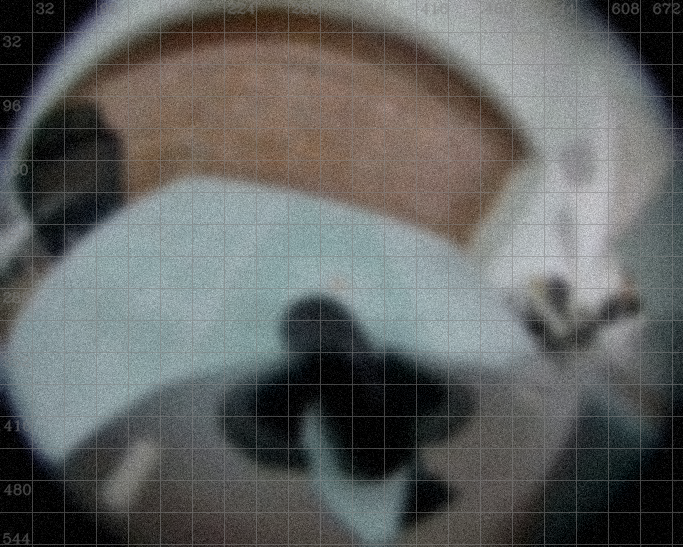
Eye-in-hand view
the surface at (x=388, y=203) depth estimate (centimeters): 64
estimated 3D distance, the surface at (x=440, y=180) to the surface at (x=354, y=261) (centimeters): 61
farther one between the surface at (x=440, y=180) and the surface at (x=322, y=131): surface at (x=440, y=180)
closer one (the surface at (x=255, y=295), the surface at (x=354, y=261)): surface at (x=255, y=295)
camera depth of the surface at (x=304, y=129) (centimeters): 43
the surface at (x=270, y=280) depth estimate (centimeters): 21
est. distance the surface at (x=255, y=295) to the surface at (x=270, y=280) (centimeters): 3
